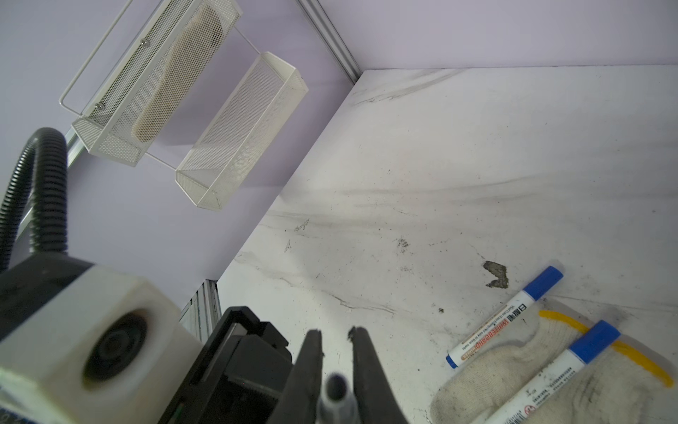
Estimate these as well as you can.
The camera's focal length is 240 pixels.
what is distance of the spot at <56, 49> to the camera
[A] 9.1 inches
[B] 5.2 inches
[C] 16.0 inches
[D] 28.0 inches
C
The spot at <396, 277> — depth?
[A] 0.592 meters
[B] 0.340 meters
B
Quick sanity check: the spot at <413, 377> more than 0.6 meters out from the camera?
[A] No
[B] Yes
A
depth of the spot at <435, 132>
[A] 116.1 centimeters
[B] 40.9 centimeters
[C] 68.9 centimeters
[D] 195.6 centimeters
B
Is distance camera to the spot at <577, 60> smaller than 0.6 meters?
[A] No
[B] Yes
B
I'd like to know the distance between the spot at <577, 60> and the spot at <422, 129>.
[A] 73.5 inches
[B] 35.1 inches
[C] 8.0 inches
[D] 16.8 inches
C
